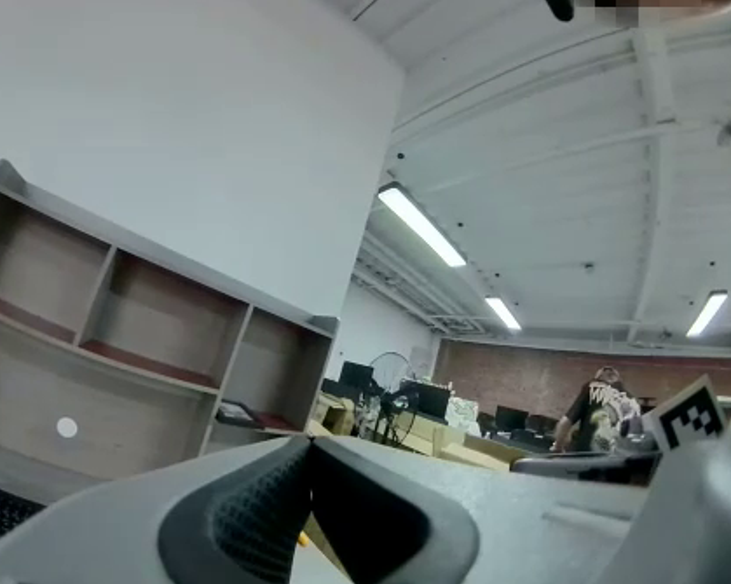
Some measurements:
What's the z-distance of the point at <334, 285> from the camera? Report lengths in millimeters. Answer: Approximately 883 mm.
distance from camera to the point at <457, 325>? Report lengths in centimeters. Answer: It's about 530.8 cm away.
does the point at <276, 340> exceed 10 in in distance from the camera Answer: Yep
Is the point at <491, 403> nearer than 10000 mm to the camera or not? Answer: Yep
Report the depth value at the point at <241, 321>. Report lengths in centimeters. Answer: Roughly 53.8 cm.
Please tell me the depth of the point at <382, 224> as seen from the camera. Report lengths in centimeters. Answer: I'd say 312.4 cm.
